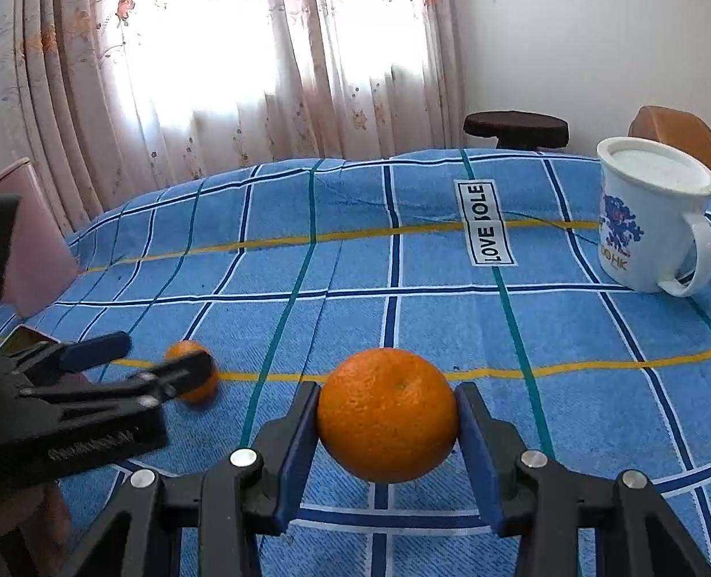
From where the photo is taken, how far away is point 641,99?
1.33 m

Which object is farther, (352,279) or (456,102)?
(456,102)

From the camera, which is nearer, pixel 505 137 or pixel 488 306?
pixel 488 306

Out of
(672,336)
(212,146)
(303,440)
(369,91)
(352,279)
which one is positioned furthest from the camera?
(369,91)

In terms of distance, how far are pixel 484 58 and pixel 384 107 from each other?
0.94 metres

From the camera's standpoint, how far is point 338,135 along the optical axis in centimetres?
147.6

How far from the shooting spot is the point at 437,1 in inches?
63.33

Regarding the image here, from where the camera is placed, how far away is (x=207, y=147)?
1123mm

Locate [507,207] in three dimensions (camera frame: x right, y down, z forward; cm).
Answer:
(13.0, -7.1, 27.8)

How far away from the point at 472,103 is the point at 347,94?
3.675 ft

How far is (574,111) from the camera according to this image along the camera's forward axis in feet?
5.50

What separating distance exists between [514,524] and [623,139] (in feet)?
0.91

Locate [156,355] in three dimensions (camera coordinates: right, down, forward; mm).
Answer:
(-154, 49, 235)

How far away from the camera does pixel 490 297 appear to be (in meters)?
0.23

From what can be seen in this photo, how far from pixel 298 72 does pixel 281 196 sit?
113.9 cm

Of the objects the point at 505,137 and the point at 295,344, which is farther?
the point at 505,137

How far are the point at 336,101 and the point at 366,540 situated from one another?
5.280 ft

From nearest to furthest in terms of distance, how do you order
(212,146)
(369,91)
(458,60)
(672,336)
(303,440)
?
1. (303,440)
2. (672,336)
3. (212,146)
4. (369,91)
5. (458,60)

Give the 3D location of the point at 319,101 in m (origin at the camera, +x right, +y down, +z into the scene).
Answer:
(-0.163, -0.792, 1.338)

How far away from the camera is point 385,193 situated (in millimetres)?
310

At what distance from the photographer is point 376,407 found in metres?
0.10

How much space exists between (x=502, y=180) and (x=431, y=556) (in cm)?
28.9

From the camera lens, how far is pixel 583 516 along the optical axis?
0.178 feet
